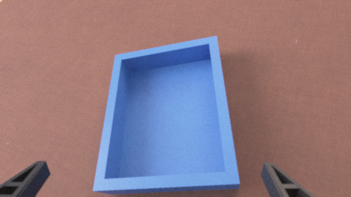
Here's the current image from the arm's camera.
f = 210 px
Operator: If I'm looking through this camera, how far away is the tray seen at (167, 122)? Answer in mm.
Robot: That's 185 mm.
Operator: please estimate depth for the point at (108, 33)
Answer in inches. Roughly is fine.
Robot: 11 in, roughly.
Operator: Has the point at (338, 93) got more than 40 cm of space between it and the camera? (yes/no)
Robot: No.
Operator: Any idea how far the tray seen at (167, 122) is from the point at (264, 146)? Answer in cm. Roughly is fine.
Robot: Best guess: 8 cm.
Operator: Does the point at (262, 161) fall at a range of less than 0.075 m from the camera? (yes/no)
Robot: No.
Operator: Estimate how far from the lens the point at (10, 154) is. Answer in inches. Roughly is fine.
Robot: 8 in, roughly.
